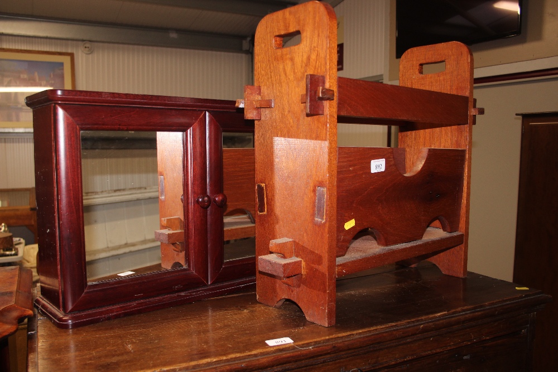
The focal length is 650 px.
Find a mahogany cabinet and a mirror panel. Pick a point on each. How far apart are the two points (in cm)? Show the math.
Mahogany cabinet: pixel (176, 203), depth ≈ 119.9 cm
Mirror panel: pixel (120, 203), depth ≈ 116.4 cm
Offset in the image plane ≈ 9.5 cm
Depth offset = 119.9 - 116.4 = 3.5 cm
Distance = √(offset in the image plane² + depth offset²) = √(9.5² + 3.5²) = 10.1 cm
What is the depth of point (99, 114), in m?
1.081
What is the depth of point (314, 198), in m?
1.062
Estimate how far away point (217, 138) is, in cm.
121.7
